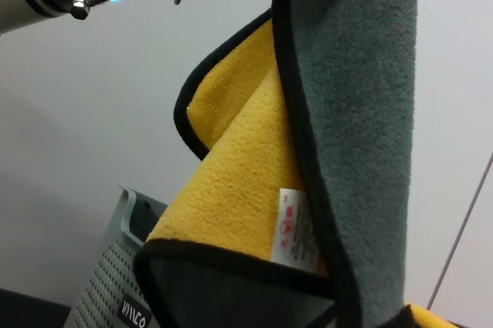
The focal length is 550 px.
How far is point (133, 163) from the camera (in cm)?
77.2
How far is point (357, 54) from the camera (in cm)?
21.6
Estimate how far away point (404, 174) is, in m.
0.20
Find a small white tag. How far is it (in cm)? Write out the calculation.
Location: (293, 227)
Edges: (293, 267), (304, 192)
Size in the image = √((304 − 293)² + (267 − 192)²) = 76 px
Physical size ≈ 2.7 cm
Depth = focal length × physical size ÷ size in the image = 550 × 2.7 ÷ 76 = 19.5 cm
